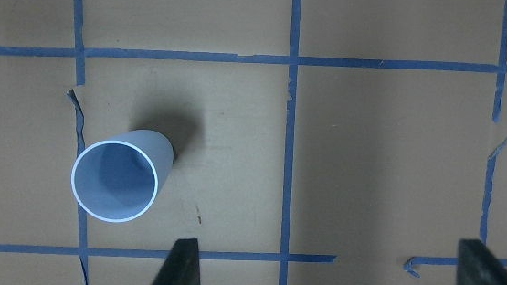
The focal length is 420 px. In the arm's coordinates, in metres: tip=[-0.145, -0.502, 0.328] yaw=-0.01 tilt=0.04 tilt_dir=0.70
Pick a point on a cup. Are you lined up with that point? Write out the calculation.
Cup: pixel (120, 174)
Spot straight below the gripper: (295, 122)
Offset right in the image ~ -0.195 m
Offset up in the image ~ -0.048 m
Image right, in the arm's axes = (cos(yaw), sin(yaw)) = (cos(-0.01), sin(-0.01)) = (1.000, -0.010)
Image up, in the arm's axes = (-sin(yaw), cos(yaw)) = (0.010, 1.000)
Move = offset right * image right + offset up * image up = -0.195 * (1.000, -0.010) + (-0.048) * (0.010, 1.000) = (-0.195, -0.046) m
New position = tip + move = (-0.145, -0.502) + (-0.195, -0.046) = (-0.340, -0.548) m
Length of the move = sqrt((-0.195)**2 + (-0.046)**2) = 0.200 m
Lined up (within 0.02 m)? 0.200 >= 0.02, so no
